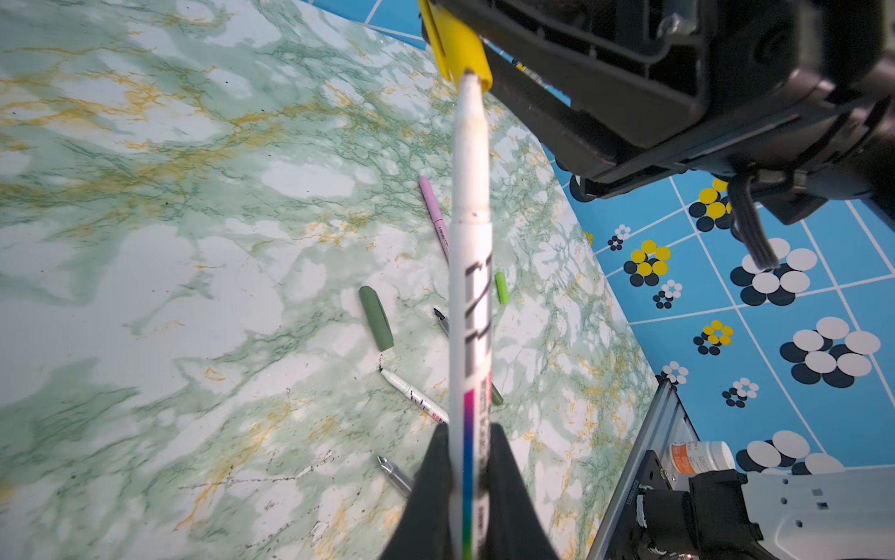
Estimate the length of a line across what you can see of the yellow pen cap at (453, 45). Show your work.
Physical span ≈ 1.4 cm
Edges: (434, 53), (477, 36)
Span in pixels = sqrt((477 - 434)^2 + (53 - 36)^2) = 46 px
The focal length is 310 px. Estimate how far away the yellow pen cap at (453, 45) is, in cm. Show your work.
Distance = focal length * physical span / span in pixels = 310 * 1.4 / 46 = 9.4 cm
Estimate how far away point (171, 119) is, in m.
0.25
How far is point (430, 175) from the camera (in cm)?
42.6
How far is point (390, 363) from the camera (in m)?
0.29
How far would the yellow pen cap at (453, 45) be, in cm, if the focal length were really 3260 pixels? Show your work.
Distance = focal length * physical span / span in pixels = 3260 * 1.4 / 46 = 99.2 cm
